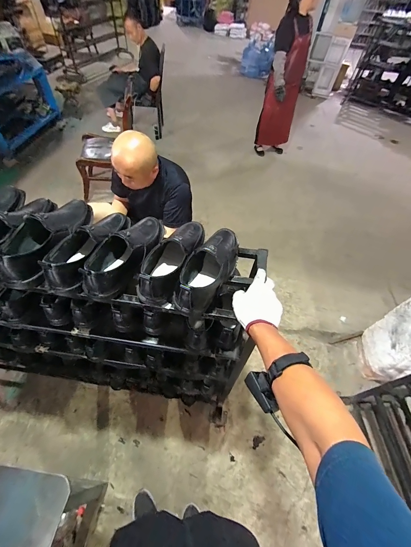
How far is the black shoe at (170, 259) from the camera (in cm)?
59.2
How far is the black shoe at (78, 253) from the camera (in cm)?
59.0
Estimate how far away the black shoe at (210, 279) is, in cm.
59.0
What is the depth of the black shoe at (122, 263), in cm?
59.2
